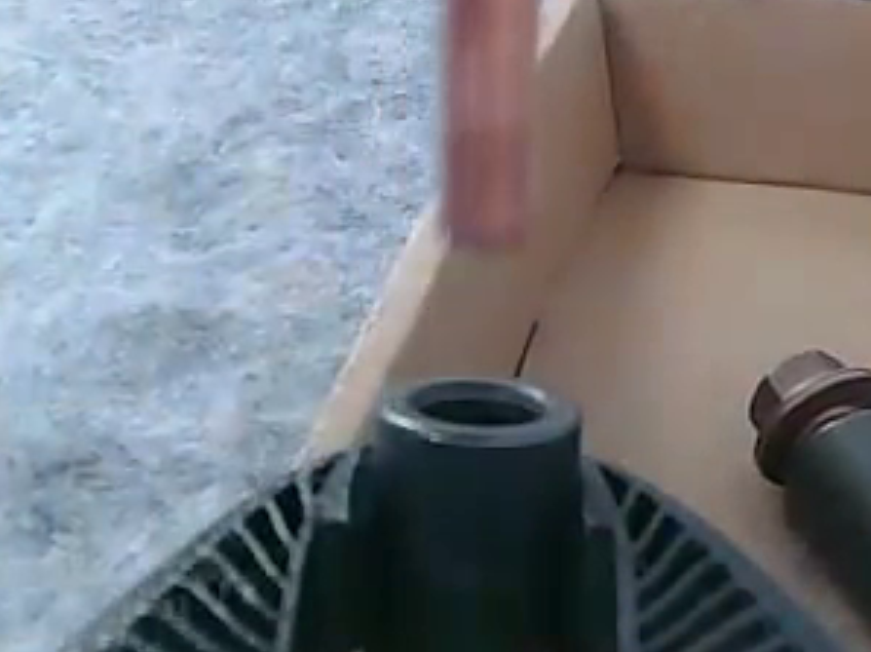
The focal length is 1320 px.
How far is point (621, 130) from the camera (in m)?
0.236
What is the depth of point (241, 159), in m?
0.255
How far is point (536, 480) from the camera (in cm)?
11.5
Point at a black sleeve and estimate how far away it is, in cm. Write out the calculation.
Location: (472, 624)
Edge pixels: (358, 589), (583, 589)
Apparent size = 583 - 358 = 225 px
Actual size ≈ 2.0 cm
Distance = focal length * actual size / apparent size = 1320 * 2.0 / 225 = 11.7 cm
